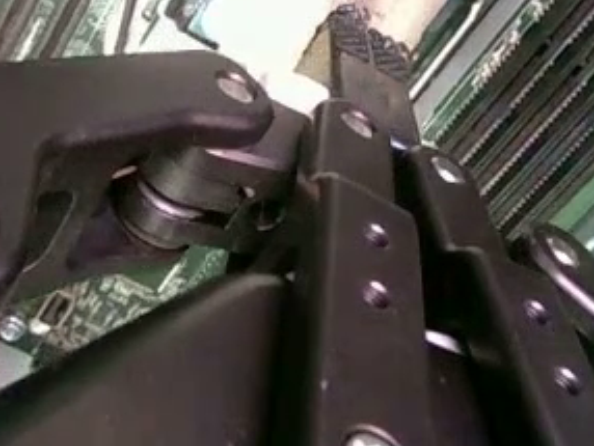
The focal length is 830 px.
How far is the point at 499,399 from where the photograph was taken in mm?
86

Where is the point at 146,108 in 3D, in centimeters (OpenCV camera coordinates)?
(-1.8, -1.4, 9.8)

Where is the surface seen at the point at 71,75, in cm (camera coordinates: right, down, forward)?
(-2.6, -1.7, 9.5)

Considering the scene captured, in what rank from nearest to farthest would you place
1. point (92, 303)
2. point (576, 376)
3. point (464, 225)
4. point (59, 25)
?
point (576, 376), point (464, 225), point (59, 25), point (92, 303)

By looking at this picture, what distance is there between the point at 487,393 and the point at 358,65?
7.1cm

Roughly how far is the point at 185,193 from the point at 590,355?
0.057 meters

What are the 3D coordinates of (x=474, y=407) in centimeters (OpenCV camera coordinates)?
(1.8, 1.9, 8.8)

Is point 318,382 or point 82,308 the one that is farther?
point 82,308

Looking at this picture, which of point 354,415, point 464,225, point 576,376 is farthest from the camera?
point 464,225

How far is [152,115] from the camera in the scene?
0.097 metres

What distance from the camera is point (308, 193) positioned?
101mm

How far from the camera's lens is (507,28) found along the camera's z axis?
18.3 cm

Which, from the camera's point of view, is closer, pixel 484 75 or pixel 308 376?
pixel 308 376

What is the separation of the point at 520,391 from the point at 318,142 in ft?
0.142

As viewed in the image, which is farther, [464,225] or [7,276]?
[464,225]

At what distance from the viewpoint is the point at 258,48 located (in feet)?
0.590

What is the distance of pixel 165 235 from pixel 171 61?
0.023m

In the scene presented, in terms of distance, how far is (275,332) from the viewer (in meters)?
0.083

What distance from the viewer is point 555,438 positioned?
0.078 meters

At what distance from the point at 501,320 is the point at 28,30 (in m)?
0.135

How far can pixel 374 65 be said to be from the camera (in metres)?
0.147

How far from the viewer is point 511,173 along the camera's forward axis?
0.206 metres

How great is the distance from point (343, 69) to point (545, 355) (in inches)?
2.63
